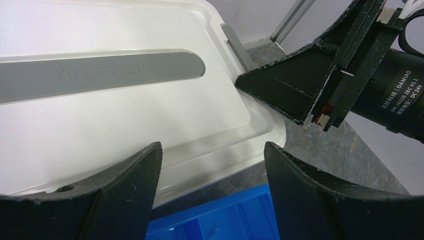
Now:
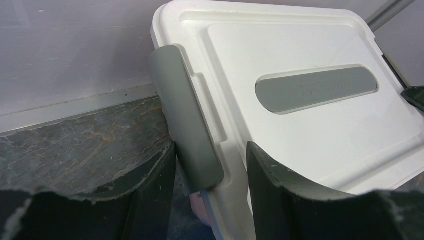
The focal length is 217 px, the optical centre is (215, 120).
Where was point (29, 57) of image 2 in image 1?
out of view
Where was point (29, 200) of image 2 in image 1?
on the gripper
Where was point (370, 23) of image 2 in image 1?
[291, 14]
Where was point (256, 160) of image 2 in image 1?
on the gripper
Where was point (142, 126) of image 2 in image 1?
hidden
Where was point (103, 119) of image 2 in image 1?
hidden
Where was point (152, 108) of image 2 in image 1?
hidden
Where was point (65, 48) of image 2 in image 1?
out of view
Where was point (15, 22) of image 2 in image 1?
out of view
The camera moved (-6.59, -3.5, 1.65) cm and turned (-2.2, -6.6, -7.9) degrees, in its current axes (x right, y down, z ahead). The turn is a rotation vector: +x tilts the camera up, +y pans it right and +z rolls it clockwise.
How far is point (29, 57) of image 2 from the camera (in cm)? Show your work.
Same point in image 1: out of view, so can't triangulate
Depth by eye ≈ 20.1 cm
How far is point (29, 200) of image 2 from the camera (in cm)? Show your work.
Same point in image 1: it moves with the camera, so can't triangulate
Depth by eye ≈ 3.3 cm
